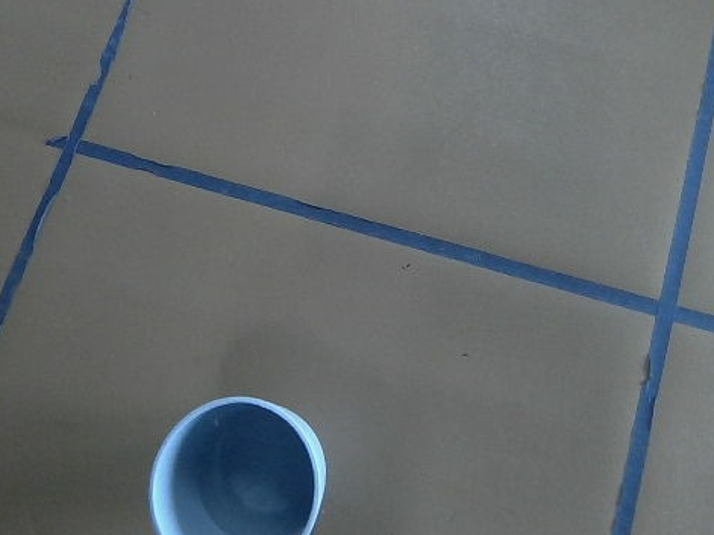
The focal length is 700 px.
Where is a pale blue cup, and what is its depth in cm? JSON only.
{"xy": [240, 469], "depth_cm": 41.0}
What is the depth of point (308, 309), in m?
0.436
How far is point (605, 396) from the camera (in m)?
0.413
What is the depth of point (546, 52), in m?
0.471
